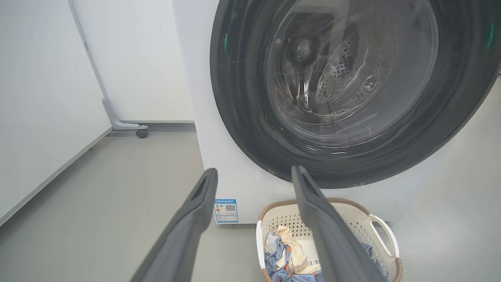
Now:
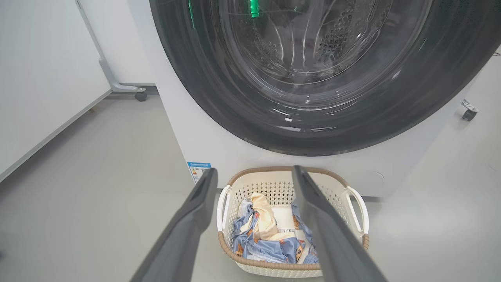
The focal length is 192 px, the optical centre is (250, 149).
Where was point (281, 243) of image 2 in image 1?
[315, 276]
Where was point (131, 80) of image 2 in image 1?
[132, 117]
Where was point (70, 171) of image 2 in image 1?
[73, 215]
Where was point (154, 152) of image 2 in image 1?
[164, 190]
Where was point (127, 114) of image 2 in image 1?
[128, 152]
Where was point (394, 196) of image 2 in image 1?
[401, 219]
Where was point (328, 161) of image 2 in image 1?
[348, 192]
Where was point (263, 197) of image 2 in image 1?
[289, 229]
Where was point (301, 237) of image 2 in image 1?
hidden
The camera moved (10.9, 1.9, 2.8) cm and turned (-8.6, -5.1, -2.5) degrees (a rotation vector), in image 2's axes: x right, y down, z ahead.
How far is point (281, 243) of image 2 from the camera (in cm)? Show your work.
In image 1: (315, 276)
Lens distortion: small
With the camera's turn undone = (315, 276) rotated by (8.6, 5.1, 2.5) degrees = (324, 244)
Shift in x = 324 - 281 = 43 px
Pixels from centre = 324 - 250 = 74 px
Depth = (focal length × move right - pixels from centre × move ahead) / shift = (192 × 10.9 - 74 × 2.8) / 43 = (2092.8 - 207.2) / 43 = 1885.6 / 43 = 43.9 cm
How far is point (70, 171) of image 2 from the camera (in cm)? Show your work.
In image 1: (73, 215)
Lens distortion: too large to triangulate
Depth by eye ≈ 68.5 cm
